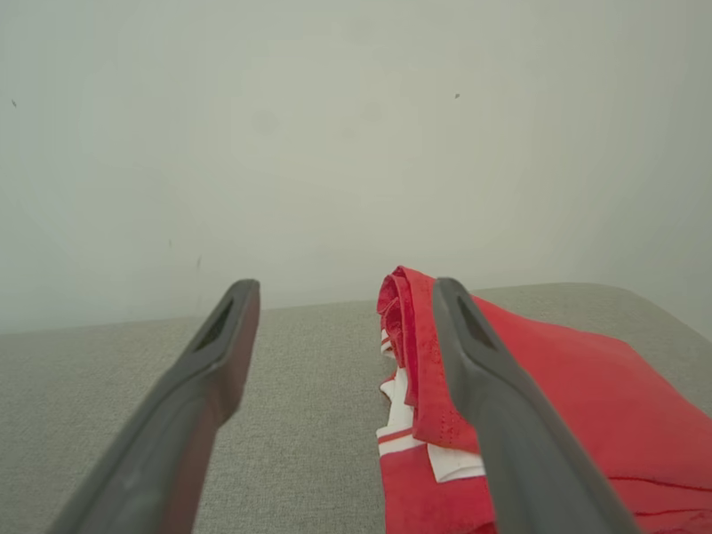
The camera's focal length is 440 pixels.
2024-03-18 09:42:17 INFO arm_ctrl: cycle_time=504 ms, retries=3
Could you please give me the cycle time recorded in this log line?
504 ms

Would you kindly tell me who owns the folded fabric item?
I'm afraid the photo can't tell me who owns it.

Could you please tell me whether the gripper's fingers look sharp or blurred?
Slightly blurred

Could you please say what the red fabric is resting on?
The red fabric is resting on a grey surface.

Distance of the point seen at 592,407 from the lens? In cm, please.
23.1 centimeters

